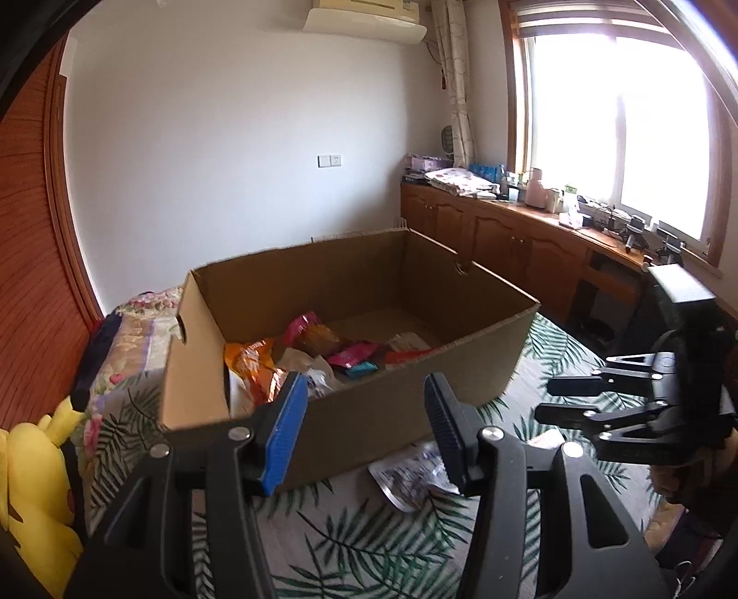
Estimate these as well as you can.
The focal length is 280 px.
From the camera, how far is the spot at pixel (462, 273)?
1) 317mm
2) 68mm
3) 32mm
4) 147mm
1
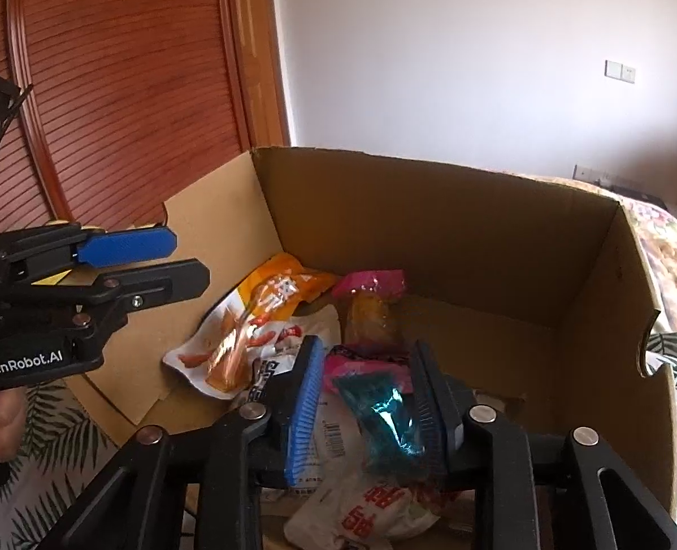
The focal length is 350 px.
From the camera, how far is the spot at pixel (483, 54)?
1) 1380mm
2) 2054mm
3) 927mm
1
